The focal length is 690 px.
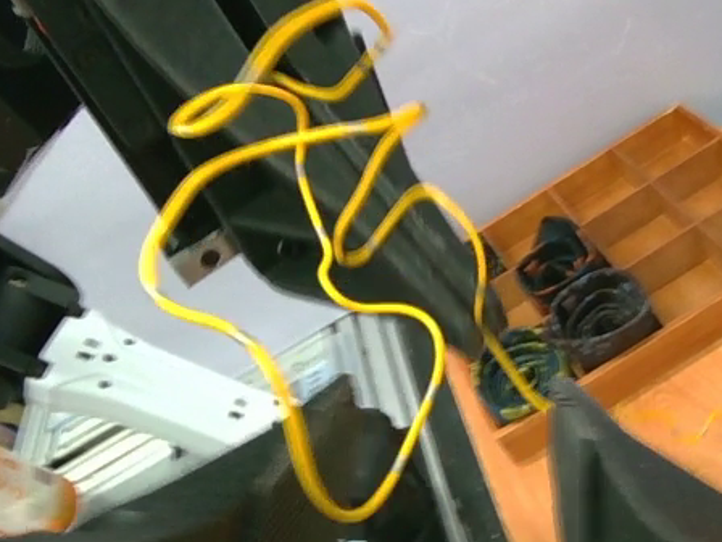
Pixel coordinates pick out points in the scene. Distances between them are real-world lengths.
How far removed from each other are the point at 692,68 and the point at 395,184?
70.3 centimetres

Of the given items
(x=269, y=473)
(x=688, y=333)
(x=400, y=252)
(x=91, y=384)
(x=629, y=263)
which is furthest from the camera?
(x=629, y=263)

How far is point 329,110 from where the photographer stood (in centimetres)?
16.6

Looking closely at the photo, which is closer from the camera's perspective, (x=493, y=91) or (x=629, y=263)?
(x=629, y=263)

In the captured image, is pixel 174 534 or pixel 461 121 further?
pixel 461 121

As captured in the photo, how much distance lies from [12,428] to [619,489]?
3.925 ft

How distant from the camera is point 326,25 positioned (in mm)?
169

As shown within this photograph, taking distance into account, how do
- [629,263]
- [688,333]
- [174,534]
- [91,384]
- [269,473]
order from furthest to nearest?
[629,263]
[688,333]
[91,384]
[269,473]
[174,534]

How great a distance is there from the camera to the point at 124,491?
865mm

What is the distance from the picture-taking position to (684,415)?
0.532m

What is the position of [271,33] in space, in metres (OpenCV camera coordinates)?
(-0.019, -0.054, 0.166)

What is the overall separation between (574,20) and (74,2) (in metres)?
0.618

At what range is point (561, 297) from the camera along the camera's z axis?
602mm

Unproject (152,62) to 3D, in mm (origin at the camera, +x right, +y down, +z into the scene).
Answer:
(-44, -45, 161)

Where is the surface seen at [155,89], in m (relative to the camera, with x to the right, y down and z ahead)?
(-0.046, -0.042, 0.174)

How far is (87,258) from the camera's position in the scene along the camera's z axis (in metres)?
0.764

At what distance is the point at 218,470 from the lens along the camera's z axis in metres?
0.096

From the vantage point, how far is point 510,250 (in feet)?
2.478

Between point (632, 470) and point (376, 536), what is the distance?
514 mm

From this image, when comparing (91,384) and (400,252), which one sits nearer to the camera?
(400,252)

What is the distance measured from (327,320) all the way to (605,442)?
775 mm

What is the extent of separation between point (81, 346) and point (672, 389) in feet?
1.485

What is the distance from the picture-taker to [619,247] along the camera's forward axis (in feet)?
2.238
